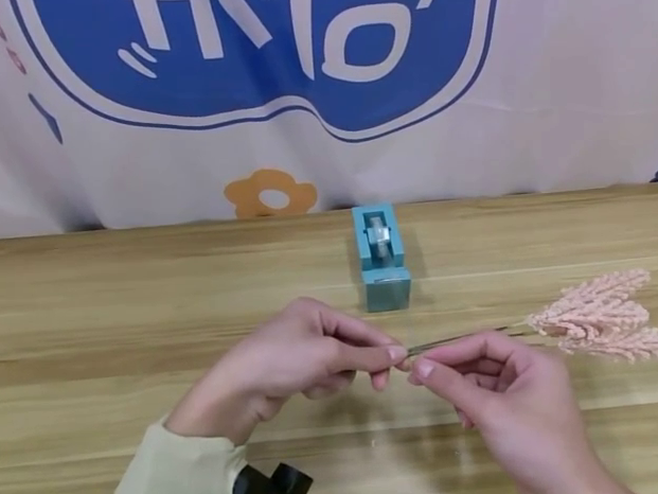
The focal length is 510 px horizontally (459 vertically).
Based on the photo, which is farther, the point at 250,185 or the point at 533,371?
the point at 250,185

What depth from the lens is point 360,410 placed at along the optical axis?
1.437 feet

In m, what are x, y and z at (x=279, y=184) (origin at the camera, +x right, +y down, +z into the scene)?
(-0.055, -0.077, 0.580)

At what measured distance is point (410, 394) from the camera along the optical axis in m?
0.444

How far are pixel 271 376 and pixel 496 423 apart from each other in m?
0.140

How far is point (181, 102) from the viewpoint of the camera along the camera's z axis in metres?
0.483

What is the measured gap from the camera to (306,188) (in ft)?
1.932

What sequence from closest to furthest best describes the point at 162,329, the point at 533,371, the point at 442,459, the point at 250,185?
the point at 533,371, the point at 442,459, the point at 162,329, the point at 250,185

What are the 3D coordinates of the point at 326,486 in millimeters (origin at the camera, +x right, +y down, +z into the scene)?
(-2, 211, 397)

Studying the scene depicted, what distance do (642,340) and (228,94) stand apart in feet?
1.360

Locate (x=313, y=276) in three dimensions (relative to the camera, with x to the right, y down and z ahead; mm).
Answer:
(-16, 35, 547)

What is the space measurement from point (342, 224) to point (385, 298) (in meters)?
0.155

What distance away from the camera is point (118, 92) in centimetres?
47.2

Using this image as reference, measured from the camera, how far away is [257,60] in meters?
0.467

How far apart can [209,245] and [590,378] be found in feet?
1.388

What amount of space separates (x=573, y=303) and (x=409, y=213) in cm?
27.5

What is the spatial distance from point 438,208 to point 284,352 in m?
0.354

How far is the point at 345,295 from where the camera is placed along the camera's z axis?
52.4 centimetres

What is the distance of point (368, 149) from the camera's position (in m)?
0.550

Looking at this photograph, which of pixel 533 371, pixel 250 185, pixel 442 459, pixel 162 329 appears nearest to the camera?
pixel 533 371

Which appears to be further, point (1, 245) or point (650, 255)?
point (1, 245)

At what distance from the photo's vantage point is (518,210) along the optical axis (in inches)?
23.86

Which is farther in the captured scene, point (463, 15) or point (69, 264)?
point (69, 264)
